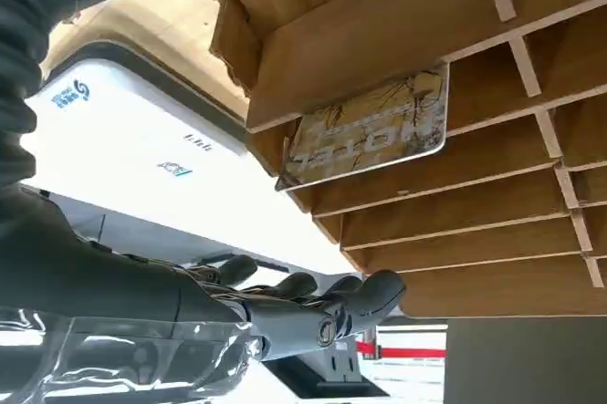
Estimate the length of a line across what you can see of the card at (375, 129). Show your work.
Actual size: about 5.4 cm
Edges: (282, 163), (446, 105)
Size in the image = sqrt((446 - 282)^2 + (163 - 105)^2) = 174 px
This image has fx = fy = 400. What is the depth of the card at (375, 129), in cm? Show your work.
Depth = focal length * actual size / size in the image = 400 * 5.4 / 174 = 12.4 cm
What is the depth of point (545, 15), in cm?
10.0
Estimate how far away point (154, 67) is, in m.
0.239
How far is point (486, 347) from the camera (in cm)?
29.6
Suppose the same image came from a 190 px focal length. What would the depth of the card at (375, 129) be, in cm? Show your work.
Depth = focal length * actual size / size in the image = 190 * 5.4 / 174 = 5.9 cm
